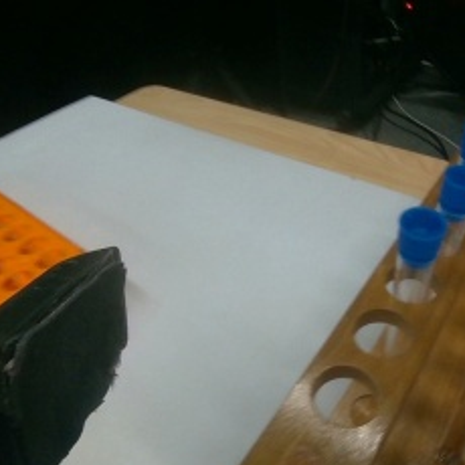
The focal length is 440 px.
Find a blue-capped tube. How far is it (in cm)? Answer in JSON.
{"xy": [421, 221], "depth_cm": 15.6}
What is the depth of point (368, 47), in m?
1.617
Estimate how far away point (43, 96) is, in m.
1.122
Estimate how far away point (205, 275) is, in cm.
31.8
